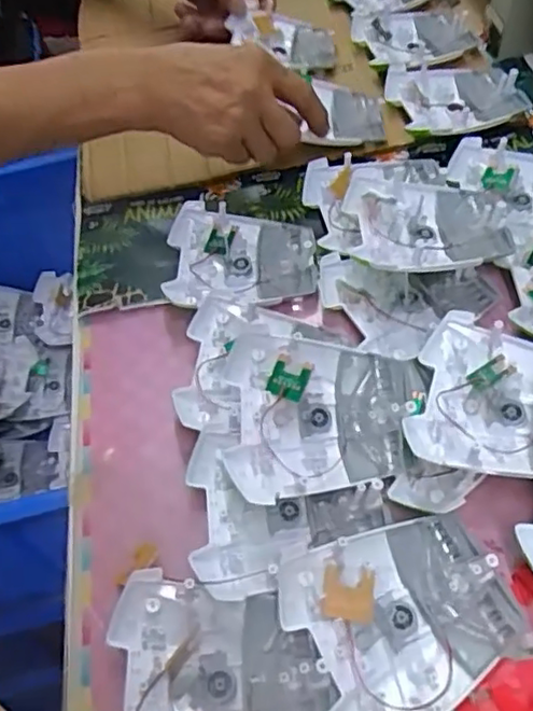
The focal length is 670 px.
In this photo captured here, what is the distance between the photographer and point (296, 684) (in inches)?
13.24

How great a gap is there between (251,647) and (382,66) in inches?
19.33

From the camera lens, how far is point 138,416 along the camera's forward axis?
446 mm

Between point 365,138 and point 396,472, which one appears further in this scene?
point 365,138

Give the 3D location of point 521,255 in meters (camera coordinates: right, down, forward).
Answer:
(0.178, -0.070, 0.464)

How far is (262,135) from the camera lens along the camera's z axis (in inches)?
18.91

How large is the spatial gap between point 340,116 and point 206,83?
0.17 meters

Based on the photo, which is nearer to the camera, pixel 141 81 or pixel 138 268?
pixel 141 81

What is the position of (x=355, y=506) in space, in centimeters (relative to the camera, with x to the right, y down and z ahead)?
(5.1, 8.6, 38.7)

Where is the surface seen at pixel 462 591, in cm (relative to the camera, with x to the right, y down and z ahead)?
(10.1, 12.1, 35.2)

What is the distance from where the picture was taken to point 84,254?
533 millimetres

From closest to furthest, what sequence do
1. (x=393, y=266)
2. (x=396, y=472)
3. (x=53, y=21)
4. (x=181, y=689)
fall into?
1. (x=181, y=689)
2. (x=396, y=472)
3. (x=393, y=266)
4. (x=53, y=21)

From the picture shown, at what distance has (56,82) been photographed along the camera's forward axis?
45.6 cm

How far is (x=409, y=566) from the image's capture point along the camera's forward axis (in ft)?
1.18

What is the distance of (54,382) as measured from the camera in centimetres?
79.5

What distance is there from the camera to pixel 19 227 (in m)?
0.74

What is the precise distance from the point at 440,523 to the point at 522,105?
15.33 inches

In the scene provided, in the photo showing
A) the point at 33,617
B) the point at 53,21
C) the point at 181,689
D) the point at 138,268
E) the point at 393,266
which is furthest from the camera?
the point at 53,21

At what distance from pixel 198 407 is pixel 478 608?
194 millimetres

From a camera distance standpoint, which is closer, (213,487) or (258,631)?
(258,631)

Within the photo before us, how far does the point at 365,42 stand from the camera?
64.1 centimetres

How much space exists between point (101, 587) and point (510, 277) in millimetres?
334

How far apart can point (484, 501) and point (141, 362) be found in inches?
9.48
